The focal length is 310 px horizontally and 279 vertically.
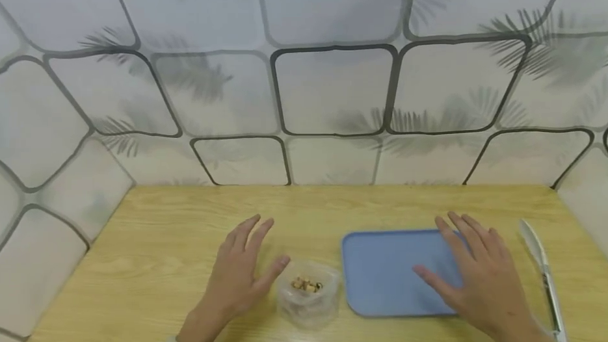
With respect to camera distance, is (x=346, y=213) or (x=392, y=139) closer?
(x=392, y=139)

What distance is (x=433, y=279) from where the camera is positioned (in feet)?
1.467

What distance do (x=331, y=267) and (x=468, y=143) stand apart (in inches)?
14.53

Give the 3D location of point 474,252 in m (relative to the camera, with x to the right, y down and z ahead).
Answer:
(0.232, 0.123, 0.438)

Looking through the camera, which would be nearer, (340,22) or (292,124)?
(340,22)

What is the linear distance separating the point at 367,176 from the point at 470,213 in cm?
22.1

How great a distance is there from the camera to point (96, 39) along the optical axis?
0.460 meters

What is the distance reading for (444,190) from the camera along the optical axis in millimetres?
710

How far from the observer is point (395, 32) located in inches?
16.85

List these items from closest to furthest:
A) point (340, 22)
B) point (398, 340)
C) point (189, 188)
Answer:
point (340, 22) → point (398, 340) → point (189, 188)

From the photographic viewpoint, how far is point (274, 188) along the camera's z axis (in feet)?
2.424

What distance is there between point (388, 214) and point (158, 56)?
532 mm

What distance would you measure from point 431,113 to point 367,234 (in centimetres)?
28.1

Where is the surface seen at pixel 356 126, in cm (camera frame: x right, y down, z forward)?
(9.7, -9.1, 57.1)

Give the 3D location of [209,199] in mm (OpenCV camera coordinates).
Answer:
(-222, 73, 733)

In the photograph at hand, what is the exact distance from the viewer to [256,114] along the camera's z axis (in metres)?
0.557

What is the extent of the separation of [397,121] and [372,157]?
108mm

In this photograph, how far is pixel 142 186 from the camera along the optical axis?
756 millimetres

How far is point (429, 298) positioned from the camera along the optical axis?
0.543m

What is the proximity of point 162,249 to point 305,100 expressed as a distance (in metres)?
0.425

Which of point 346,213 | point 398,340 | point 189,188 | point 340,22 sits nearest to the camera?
point 340,22

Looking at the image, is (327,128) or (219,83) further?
(327,128)

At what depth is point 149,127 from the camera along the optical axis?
607 millimetres
